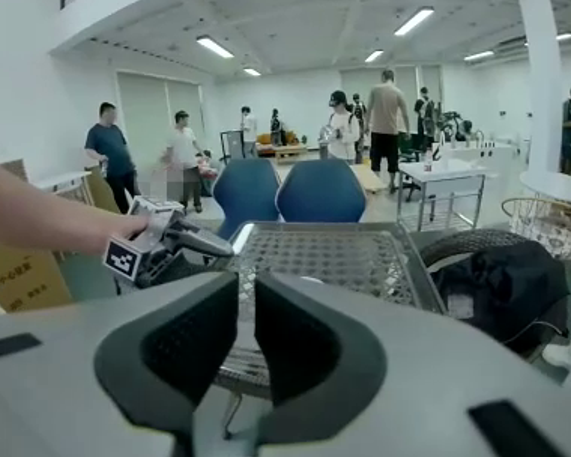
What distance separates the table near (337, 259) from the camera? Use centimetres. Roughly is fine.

approx. 70cm

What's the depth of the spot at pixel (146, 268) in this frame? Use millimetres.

approx. 281mm

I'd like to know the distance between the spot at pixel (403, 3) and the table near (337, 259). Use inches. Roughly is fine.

approx. 142in

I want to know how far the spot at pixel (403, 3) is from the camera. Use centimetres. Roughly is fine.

approx. 197cm

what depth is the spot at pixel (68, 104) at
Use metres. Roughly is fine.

approx. 1.82m

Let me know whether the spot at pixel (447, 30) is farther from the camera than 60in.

yes

